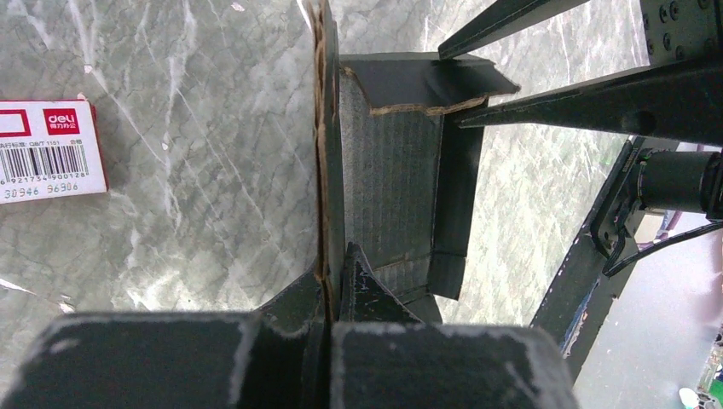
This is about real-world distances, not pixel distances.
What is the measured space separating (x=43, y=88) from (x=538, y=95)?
200 mm

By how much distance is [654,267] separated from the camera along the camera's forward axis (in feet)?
1.551

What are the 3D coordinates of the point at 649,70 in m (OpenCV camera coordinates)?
(0.086, -0.041, 0.109)

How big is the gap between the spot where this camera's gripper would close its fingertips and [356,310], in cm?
6.8

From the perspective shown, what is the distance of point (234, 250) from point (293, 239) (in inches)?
1.32

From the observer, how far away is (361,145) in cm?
19.5

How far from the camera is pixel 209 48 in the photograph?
18.1cm

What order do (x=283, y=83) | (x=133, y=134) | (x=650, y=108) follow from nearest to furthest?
(x=650, y=108), (x=133, y=134), (x=283, y=83)

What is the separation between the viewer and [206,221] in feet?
0.623

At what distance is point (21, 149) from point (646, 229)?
22.30 inches

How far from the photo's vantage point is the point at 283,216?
211 millimetres

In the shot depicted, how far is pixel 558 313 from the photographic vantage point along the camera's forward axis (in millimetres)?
369

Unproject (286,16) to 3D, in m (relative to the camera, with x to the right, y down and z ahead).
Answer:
(-0.040, -0.103, 0.198)

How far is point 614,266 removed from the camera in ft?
1.310

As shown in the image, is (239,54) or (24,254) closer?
(24,254)

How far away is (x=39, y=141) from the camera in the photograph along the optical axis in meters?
0.141

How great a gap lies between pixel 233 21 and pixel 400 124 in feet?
0.330

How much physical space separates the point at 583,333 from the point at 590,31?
12.06 inches

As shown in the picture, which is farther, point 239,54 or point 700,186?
point 700,186

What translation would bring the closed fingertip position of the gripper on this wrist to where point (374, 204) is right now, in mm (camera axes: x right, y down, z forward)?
(14, -19, 61)

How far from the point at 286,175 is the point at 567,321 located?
0.337 meters

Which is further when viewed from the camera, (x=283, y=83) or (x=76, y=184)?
(x=283, y=83)

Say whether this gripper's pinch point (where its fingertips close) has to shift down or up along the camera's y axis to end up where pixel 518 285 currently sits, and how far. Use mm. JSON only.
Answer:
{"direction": "down", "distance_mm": 53}

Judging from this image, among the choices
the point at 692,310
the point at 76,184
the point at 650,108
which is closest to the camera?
the point at 650,108

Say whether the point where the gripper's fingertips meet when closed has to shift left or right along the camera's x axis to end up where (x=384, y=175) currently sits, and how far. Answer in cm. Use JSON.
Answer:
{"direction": "right", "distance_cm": 1.9}

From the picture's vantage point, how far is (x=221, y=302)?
0.651 feet

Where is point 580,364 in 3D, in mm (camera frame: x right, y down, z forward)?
(238, 171, 395)
